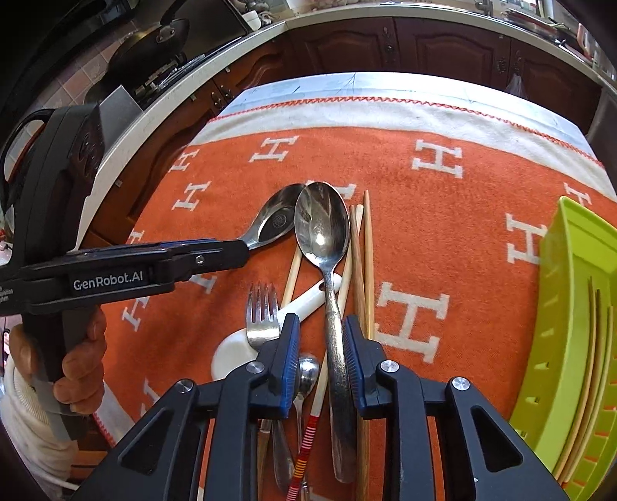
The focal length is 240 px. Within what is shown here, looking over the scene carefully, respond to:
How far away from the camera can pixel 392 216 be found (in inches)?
6.60

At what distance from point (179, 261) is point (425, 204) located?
0.17 m

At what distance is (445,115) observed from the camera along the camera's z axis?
0.20m

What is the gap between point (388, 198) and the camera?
0.17 metres

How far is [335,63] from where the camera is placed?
59.2cm

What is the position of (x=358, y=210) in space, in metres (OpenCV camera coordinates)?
(0.029, -0.040, 0.173)

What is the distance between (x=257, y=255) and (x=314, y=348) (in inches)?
3.40

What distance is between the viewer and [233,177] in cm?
24.0

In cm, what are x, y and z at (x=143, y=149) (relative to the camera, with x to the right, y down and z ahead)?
(-31.6, -20.6, 30.2)

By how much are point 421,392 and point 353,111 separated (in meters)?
0.28

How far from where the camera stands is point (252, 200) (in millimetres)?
214

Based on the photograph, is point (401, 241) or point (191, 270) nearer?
point (191, 270)

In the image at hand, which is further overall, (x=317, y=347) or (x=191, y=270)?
(x=317, y=347)

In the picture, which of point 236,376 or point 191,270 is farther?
point 191,270

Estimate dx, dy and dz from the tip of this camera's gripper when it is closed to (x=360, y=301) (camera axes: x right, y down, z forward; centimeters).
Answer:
(2.4, -1.4, 1.3)

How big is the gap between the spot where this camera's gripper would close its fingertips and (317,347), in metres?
0.02

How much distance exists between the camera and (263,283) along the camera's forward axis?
17.2cm

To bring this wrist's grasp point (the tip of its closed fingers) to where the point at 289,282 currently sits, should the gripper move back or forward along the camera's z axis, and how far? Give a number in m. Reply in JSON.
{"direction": "forward", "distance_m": 0.034}

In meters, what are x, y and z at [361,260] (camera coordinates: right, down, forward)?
(0.029, -0.002, 0.158)

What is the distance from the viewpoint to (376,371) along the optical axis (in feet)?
0.25

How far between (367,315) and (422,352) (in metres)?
0.04

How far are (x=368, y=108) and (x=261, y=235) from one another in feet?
0.65

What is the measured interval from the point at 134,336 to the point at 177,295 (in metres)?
0.08

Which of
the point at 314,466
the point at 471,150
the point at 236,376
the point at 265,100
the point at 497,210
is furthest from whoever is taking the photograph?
the point at 265,100

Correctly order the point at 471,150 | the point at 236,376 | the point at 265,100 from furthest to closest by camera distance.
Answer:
the point at 265,100 → the point at 471,150 → the point at 236,376

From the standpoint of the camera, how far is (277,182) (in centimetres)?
21.5

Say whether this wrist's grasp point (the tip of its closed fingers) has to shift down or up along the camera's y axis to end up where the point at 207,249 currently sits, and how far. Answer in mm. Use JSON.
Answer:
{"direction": "up", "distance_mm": 45}
